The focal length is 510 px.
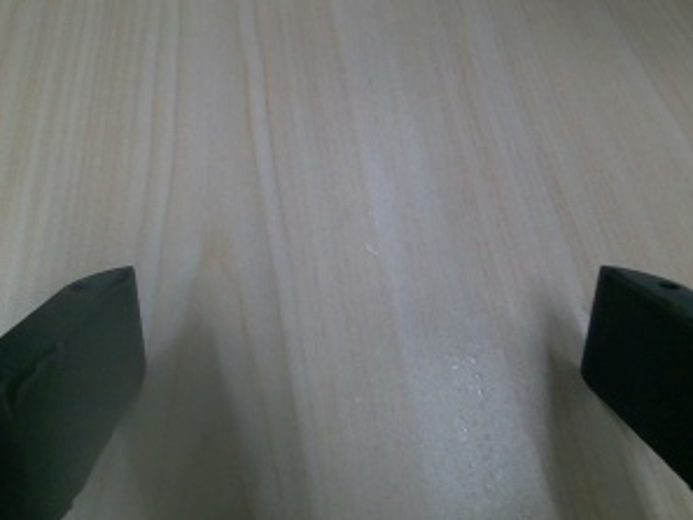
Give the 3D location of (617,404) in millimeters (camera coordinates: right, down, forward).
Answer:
(43, 23, 83)

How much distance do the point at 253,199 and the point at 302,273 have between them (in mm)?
23

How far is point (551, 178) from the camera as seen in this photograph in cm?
12.5

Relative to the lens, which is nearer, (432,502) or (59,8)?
(432,502)

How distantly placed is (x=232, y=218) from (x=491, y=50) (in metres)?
0.089

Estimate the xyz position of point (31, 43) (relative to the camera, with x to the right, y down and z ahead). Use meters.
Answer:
(-0.092, -0.063, 0.141)

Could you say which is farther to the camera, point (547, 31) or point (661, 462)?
point (547, 31)

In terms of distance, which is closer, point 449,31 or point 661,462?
point 661,462

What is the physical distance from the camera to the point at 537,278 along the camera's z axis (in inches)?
4.39

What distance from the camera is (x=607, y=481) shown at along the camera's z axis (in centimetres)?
9.3

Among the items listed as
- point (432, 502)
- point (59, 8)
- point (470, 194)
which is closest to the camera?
point (432, 502)

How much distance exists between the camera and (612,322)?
8.3 centimetres

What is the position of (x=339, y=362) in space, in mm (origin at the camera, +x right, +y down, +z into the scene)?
(-2, 20, 101)

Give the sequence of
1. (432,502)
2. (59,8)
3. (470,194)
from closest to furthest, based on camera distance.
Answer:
(432,502) → (470,194) → (59,8)

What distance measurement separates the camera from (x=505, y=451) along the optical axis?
9.4 cm

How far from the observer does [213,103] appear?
0.133m

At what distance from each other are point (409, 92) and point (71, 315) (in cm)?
10.4

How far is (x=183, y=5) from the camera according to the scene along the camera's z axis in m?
0.151

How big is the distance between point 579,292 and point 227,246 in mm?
77

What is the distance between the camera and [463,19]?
15.2 cm

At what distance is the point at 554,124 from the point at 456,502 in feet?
0.312

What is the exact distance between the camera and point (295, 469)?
91 millimetres

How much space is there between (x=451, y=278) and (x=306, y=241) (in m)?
0.033
